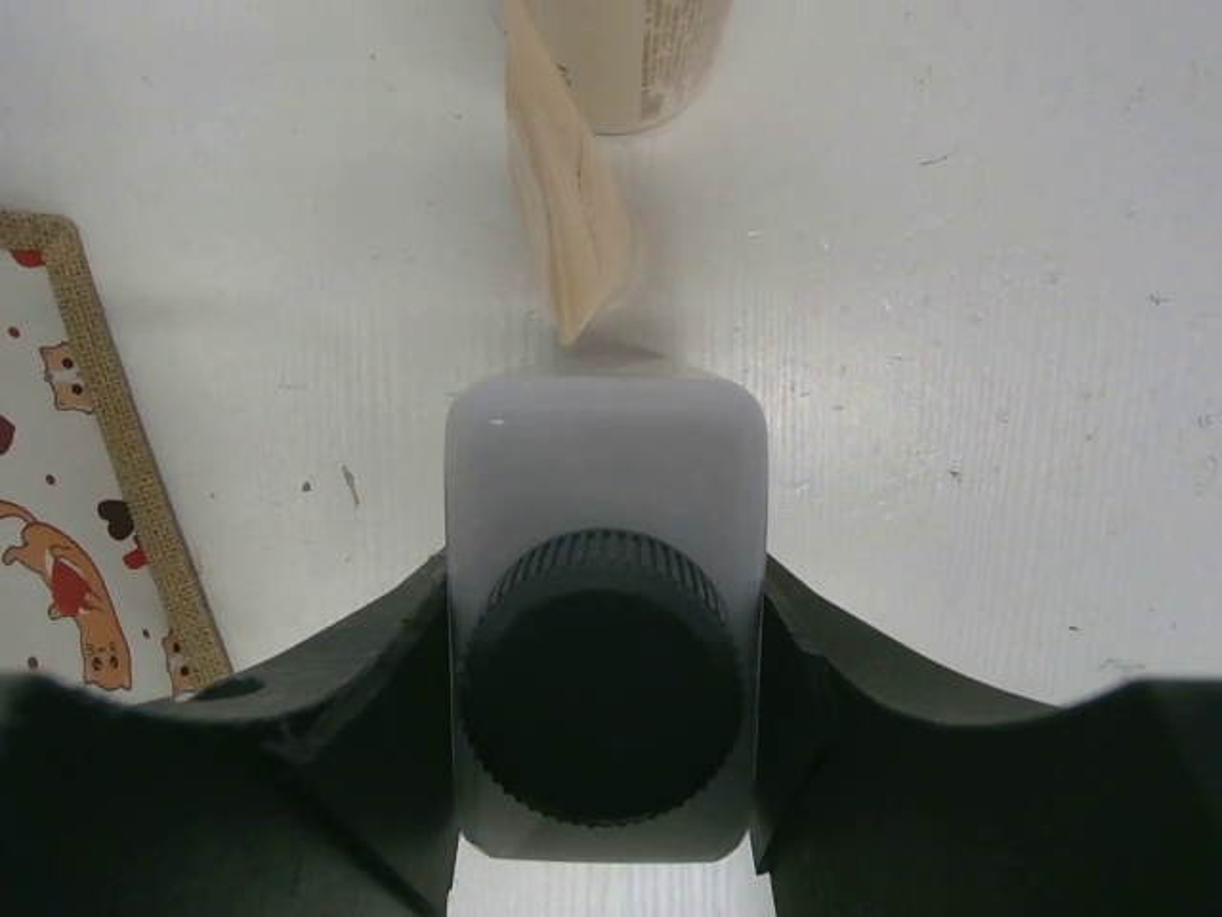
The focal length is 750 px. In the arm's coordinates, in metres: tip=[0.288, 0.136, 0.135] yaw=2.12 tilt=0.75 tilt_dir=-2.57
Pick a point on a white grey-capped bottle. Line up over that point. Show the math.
White grey-capped bottle: at (608, 478)
Spot straight below the gripper: (606, 551)
Gap right in the image: about 0.001 m
Gap up in the image: about 0.021 m
Image right, in the arm's axes = (cos(yaw), sin(yaw)) = (cos(2.12), sin(2.12)) = (-0.522, 0.853)
Image up, in the arm's axes = (-sin(yaw), cos(yaw)) = (-0.853, -0.522)
Move = gap right * image right + gap up * image up = 0.001 * (-0.522, 0.853) + 0.021 * (-0.853, -0.522) = (-0.018, -0.010) m
Target = tip + move = (0.288, 0.136) + (-0.018, -0.010) = (0.270, 0.126) m
Length of the move = sqrt((-0.018)^2 + (-0.010)^2) = 0.021 m
Lined up to begin with (within 0.02 m)? 0.021 >= 0.02, so no
